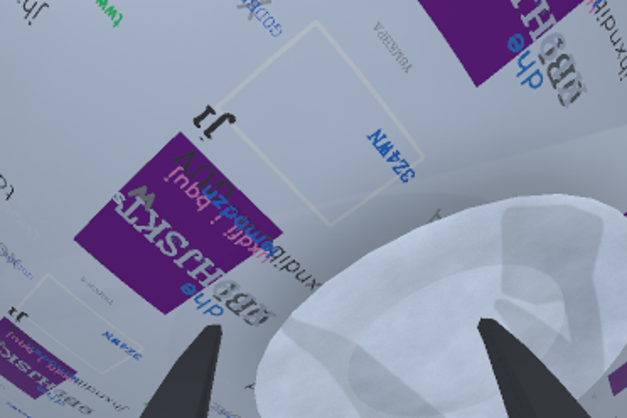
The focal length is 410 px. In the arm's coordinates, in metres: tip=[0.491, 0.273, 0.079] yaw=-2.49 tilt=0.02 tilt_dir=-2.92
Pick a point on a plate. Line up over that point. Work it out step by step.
Plate: pixel (420, 344)
Spot straight below the gripper: (338, 229)
Gap right in the image ~ 0.051 m
Gap up in the image ~ -0.075 m
Image right, in the arm's axes = (cos(yaw), sin(yaw)) = (cos(-2.49), sin(-2.49)) = (-0.795, -0.606)
Image up, in the arm's axes = (-sin(yaw), cos(yaw)) = (0.606, -0.795)
Move = gap right * image right + gap up * image up = 0.051 * (-0.795, -0.606) + (-0.075) * (0.606, -0.795) = (-0.086, 0.029) m
New position = tip + move = (0.491, 0.273) + (-0.086, 0.029) = (0.405, 0.302) m
Distance to move = sqrt((-0.086)**2 + 0.029**2) = 0.091 m
Lined up before the move (within 0.02 m)? 0.091 >= 0.02, so no
